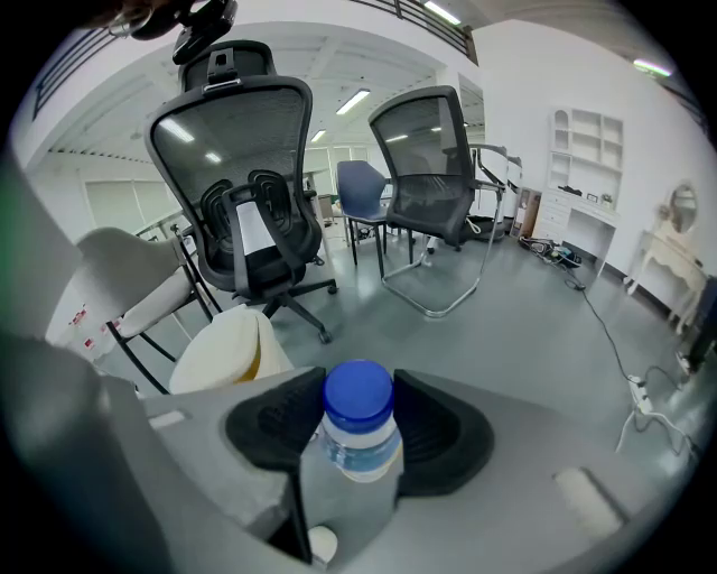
The image puts the blue cap seen at (360, 392) at a depth of 91 mm.
Between the spot at (322, 406) and the spot at (383, 223), the greater distance from the camera belongs to the spot at (383, 223).
Relative to the camera, the spot at (312, 279) sits at a depth of 1078 mm.
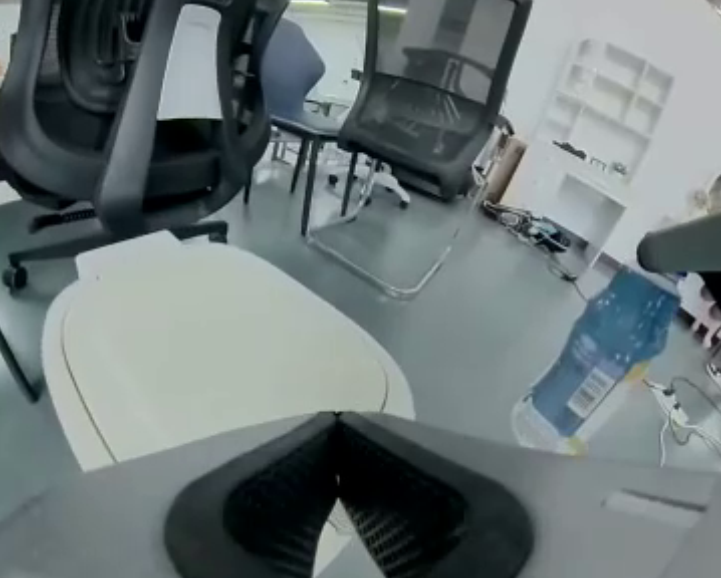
The image puts the bottle seen at (601, 350) at a depth of 184 mm.
Between the spot at (573, 177) and the spot at (183, 231), the greater distance from the camera belongs to the spot at (573, 177).
Relative to the camera, the spot at (563, 47) sits at a depth of 2093 mm.
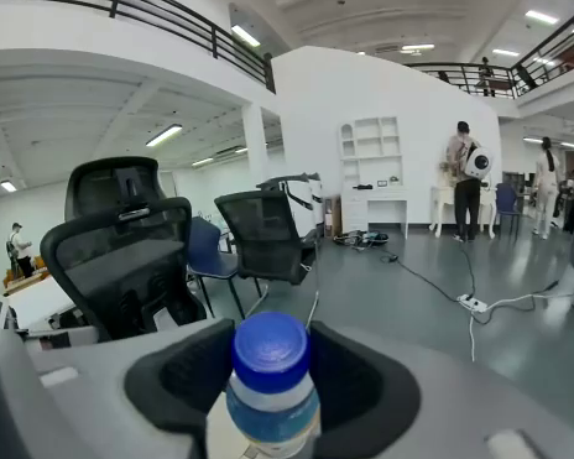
The image puts the blue-capped plastic bottle seen at (269, 390) at a depth of 73 mm.
Between the spot at (313, 100) and the spot at (234, 274), the greater distance from the camera belongs to the spot at (313, 100).
Relative to the camera, the spot at (250, 56) sits at a depth of 2748 mm.
